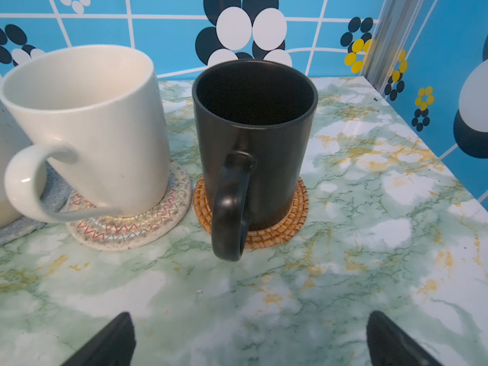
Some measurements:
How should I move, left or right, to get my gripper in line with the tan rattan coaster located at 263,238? Going by the photo, right.
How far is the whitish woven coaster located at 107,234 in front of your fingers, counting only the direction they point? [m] The whitish woven coaster located at 107,234: 0.09 m.
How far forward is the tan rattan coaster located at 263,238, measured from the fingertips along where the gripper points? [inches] The tan rattan coaster located at 263,238: 4 in.
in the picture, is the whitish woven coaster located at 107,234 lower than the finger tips No.
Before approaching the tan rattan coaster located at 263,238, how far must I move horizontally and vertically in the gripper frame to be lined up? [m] You'd move 0.01 m right and 0.04 m down.
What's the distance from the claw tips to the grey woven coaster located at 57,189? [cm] Approximately 22 cm.
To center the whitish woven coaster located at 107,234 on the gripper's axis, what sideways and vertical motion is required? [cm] It's 11 cm left and 3 cm down.
